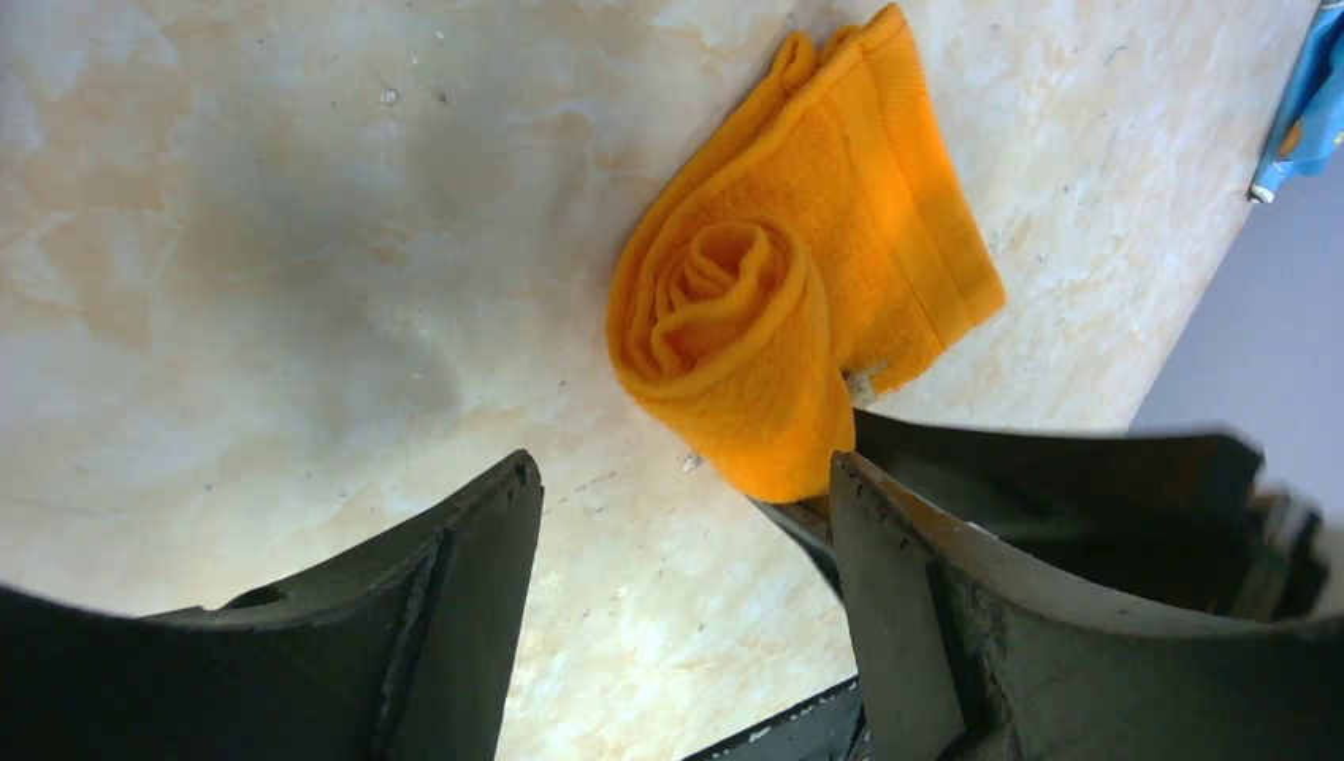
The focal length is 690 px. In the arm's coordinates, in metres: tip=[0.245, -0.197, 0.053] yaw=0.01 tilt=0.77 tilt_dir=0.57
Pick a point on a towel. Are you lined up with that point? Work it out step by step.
Towel: pixel (804, 270)
Where the gripper would land if lowered vertically: (575, 392)
Gap right in the image: about 0.038 m
Gap up in the image: about 0.037 m
Image right, in the arm's axes = (cos(yaw), sin(yaw)) = (cos(0.01), sin(0.01)) = (1.000, 0.010)
Image up, in the arm's axes = (-sin(yaw), cos(yaw)) = (-0.010, 1.000)
Move = gap right * image right + gap up * image up = 0.038 * (1.000, 0.010) + 0.037 * (-0.010, 1.000) = (0.038, 0.037) m
New position = tip + move = (0.245, -0.197) + (0.038, 0.037) = (0.283, -0.160) m
Distance to move = sqrt(0.038^2 + 0.037^2) = 0.053 m
Lined up (within 0.02 m)? 0.053 >= 0.02, so no
